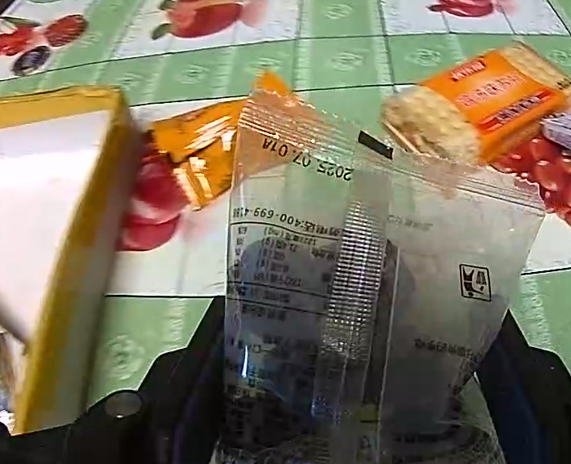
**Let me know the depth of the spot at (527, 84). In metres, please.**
0.243

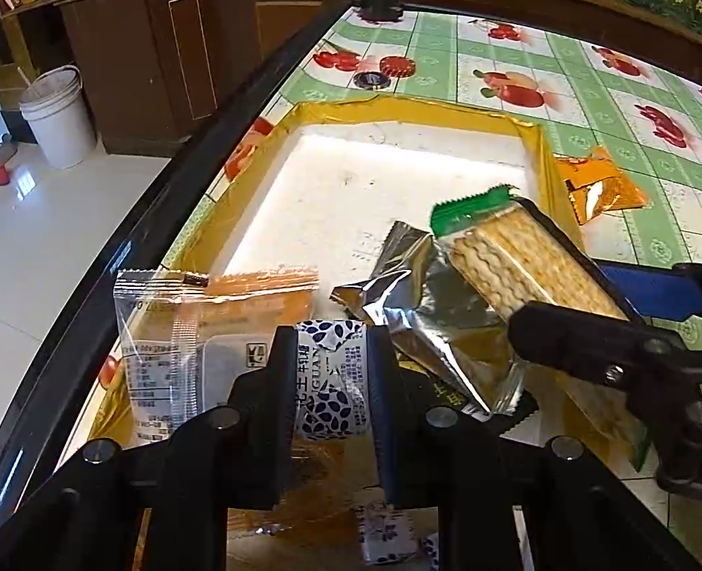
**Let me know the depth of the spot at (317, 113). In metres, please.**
0.293

